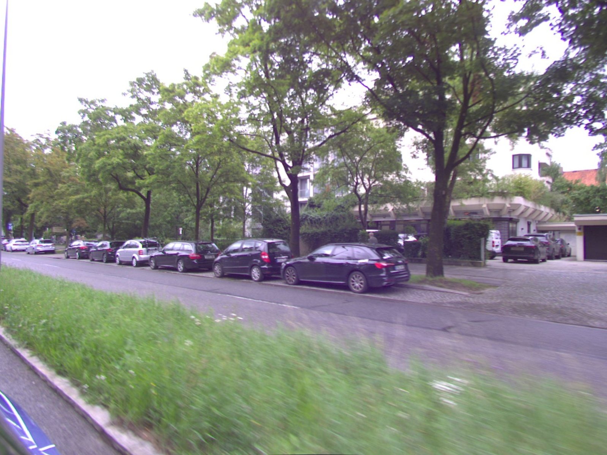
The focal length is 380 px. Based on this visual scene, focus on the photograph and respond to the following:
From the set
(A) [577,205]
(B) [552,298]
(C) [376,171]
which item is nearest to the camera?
(B) [552,298]

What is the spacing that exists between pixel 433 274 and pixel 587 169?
8006 centimetres

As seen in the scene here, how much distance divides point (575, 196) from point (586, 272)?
1255 inches

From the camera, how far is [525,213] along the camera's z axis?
2855cm

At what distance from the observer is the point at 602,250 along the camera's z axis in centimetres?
2279

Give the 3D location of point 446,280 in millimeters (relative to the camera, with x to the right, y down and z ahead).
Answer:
(4636, 1672, 12102)

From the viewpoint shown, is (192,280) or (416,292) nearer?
(416,292)

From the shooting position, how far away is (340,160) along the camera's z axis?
75.6ft

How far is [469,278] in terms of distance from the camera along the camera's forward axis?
13.8 metres

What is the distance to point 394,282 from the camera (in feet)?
34.7

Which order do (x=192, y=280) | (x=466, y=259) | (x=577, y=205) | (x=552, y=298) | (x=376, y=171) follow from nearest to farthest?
(x=552, y=298) < (x=192, y=280) < (x=466, y=259) < (x=376, y=171) < (x=577, y=205)

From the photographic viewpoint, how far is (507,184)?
26.1 m

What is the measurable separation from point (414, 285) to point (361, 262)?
2184 millimetres

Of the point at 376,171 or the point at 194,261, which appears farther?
the point at 376,171

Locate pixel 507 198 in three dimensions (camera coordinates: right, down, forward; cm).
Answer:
(1441, -196, 2616)

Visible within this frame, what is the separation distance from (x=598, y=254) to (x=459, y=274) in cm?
1457

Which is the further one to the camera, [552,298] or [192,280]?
[192,280]

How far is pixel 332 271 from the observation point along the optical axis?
1167 centimetres

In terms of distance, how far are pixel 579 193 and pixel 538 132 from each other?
34928 millimetres

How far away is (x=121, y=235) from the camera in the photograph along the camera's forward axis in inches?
2044

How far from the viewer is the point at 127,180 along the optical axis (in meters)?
29.2

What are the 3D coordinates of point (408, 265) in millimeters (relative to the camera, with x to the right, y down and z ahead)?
(3223, 1137, 11439)

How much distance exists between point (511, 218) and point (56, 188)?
41915 mm
